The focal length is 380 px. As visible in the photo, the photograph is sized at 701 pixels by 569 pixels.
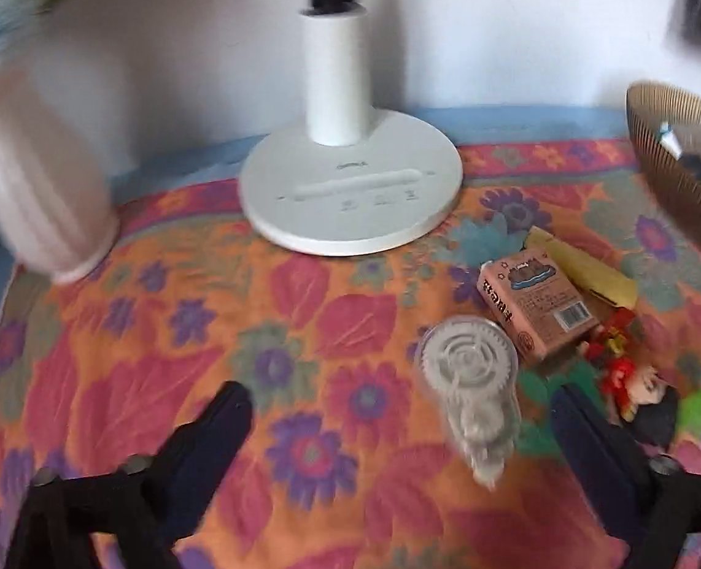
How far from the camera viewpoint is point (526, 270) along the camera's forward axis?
0.180 metres

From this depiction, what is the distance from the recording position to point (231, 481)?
5.79 inches

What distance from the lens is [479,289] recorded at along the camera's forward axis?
0.192 metres

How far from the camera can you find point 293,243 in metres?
0.219

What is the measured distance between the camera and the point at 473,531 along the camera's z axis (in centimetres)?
12.5

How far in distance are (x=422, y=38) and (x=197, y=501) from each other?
1.193 ft

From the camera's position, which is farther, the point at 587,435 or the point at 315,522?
the point at 315,522

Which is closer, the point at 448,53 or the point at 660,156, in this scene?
the point at 660,156

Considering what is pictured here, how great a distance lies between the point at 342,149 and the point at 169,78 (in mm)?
180

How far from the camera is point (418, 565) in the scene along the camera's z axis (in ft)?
0.392

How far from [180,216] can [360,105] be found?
15.1cm

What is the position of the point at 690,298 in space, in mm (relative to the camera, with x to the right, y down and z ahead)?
(226, 11, 177)

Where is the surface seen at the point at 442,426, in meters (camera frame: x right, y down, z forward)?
(0.039, 0.063, 0.156)

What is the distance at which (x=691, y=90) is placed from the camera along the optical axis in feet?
1.098

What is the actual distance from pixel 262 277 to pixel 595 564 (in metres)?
0.228

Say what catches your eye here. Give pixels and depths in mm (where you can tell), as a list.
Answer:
- yellow packet (581, 262): 192 mm
- flowered cloth (170, 348): 189 mm
- pink box (538, 308): 166 mm
- clear gear toy (474, 391)
- doll (642, 391): 125 mm

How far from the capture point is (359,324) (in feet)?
0.632

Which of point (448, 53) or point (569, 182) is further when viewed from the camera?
point (448, 53)
